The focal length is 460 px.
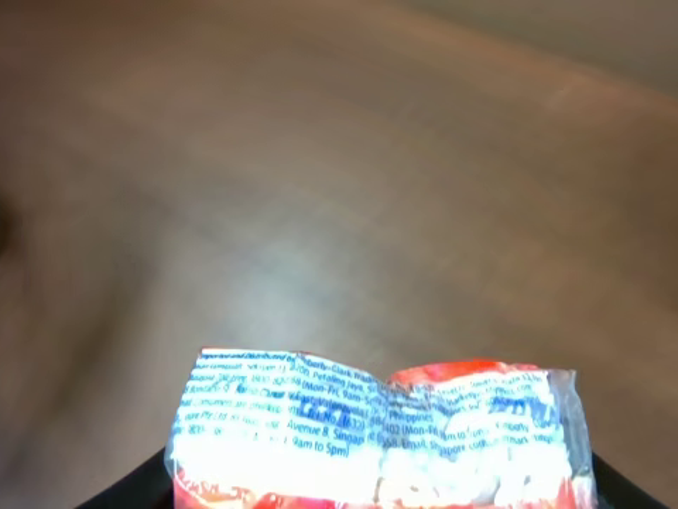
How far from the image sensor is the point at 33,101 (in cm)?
42.0

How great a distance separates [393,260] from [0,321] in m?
0.248

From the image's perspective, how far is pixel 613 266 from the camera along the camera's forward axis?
0.750ft

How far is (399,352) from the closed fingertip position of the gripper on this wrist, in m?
0.142

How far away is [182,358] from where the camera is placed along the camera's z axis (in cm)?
26.1

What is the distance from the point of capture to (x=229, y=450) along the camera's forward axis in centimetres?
6.6

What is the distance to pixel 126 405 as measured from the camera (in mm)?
255

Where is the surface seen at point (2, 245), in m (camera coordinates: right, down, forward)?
(-0.233, -0.006, 0.337)

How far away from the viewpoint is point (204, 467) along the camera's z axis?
6.4 cm

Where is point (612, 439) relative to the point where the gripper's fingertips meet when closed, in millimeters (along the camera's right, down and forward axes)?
(112, 47, 97)

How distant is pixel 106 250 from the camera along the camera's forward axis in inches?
12.33

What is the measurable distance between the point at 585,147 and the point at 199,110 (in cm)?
27.9

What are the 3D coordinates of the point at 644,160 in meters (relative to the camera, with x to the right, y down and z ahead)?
(0.181, -0.056, 0.255)

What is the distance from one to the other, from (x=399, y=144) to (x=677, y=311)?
0.186m

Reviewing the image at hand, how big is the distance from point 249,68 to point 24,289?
0.742 ft

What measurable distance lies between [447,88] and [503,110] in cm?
4.5

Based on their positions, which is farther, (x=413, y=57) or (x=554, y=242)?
(x=413, y=57)

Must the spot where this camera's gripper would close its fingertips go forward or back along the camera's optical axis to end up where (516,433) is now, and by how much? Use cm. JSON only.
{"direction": "back", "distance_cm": 2.8}

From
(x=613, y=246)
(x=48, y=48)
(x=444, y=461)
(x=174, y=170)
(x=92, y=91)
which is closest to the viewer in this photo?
(x=444, y=461)

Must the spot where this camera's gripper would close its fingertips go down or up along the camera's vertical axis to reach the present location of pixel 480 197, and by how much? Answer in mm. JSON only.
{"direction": "up", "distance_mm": 69}

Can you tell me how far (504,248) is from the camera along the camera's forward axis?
248 mm

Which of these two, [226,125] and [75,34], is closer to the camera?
[226,125]

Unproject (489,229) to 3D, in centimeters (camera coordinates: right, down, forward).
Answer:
(8.7, -1.4, 25.6)

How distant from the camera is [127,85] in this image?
40.1cm

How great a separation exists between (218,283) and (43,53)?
0.345 metres

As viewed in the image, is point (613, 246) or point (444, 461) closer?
point (444, 461)

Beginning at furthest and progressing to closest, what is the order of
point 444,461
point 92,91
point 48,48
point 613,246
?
point 48,48 → point 92,91 → point 613,246 → point 444,461
